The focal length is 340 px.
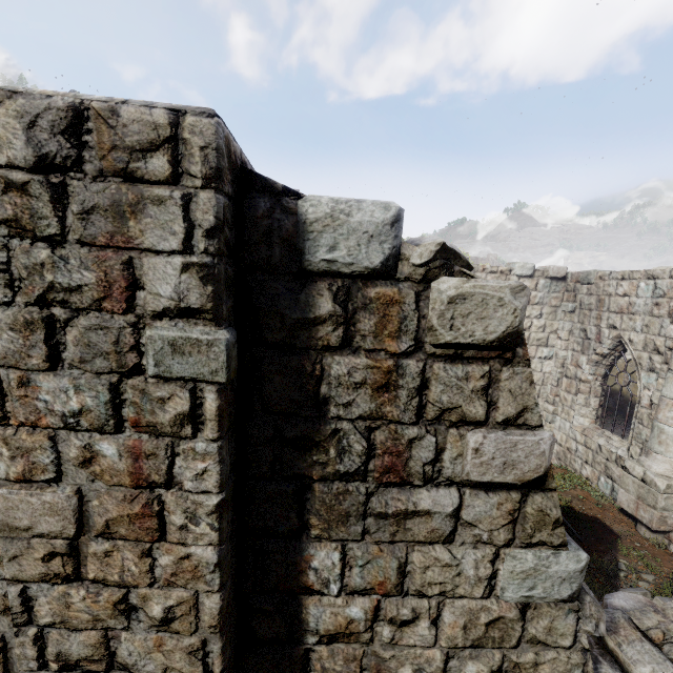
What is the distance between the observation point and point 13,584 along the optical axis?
2.01m

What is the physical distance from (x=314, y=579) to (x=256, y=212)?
2.64 m

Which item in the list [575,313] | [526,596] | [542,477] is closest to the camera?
[542,477]

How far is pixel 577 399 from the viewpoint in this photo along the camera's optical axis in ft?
36.3

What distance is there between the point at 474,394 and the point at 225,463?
166 centimetres

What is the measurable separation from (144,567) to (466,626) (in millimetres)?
2435

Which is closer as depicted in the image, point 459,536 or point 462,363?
point 462,363

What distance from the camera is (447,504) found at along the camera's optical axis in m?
2.45

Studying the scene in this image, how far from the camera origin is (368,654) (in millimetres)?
2672

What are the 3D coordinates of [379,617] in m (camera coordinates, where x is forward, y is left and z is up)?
(2.61, -0.33, -2.18)

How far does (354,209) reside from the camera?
200 cm

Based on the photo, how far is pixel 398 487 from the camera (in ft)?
7.90

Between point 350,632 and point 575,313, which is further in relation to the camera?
point 575,313

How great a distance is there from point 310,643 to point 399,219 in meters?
3.22

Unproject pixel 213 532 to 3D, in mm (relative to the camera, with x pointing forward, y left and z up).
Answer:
(1980, 721, -1154)

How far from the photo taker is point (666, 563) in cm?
739

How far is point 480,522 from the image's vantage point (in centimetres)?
248

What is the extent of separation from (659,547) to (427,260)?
10.6 m

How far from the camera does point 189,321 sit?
68.9 inches

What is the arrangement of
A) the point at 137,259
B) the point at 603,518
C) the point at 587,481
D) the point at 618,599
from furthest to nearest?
the point at 587,481 → the point at 603,518 → the point at 618,599 → the point at 137,259

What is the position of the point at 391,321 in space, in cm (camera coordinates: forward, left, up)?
(218, -36, 10)

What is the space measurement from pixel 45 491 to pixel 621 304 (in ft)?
41.5
